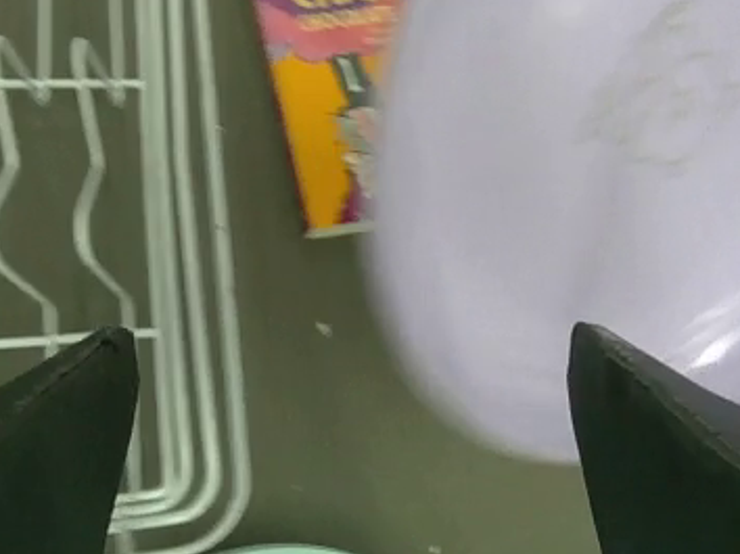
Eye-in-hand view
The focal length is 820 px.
Between point <389, 435> and point <555, 187>, the lens is nearest to point <555, 187>.
Looking at point <205, 82> and point <394, 180>, what sits nearer the lens is point <394, 180>.
Point <310, 310> is at a depth of 37.0cm.
From the viewpoint of this photo, point <322, 414> is 36.0cm away.
The scene depth at point <149, 279> is 35.2cm.
